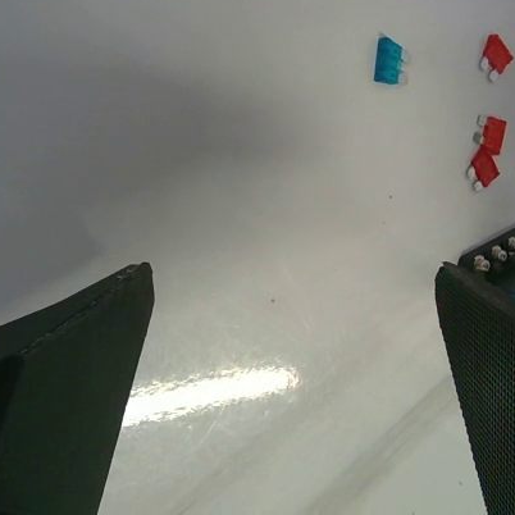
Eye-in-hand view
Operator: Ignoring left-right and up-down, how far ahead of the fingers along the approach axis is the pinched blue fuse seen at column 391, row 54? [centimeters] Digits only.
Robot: 11.0
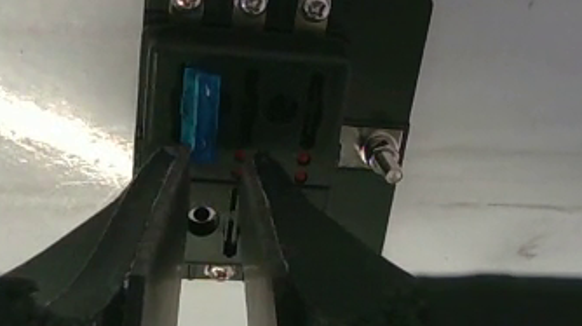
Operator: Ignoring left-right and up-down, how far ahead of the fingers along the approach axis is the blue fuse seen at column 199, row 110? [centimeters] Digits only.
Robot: 1.2
